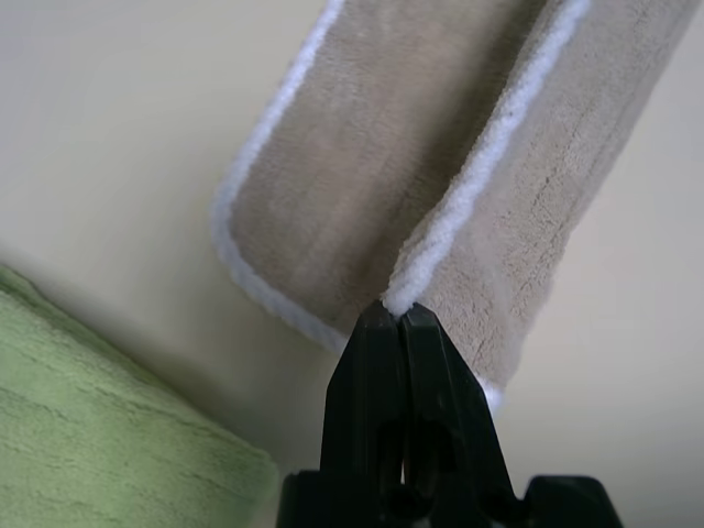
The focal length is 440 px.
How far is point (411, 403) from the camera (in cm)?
7.8
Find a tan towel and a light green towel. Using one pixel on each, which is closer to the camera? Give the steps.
Tan towel: at (382, 114), depth ≈ 19.5 cm
Light green towel: at (103, 448), depth ≈ 15.4 cm
Depths: 15.4 < 19.5
Closer: light green towel
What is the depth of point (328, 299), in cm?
19.2
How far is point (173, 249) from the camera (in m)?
0.199
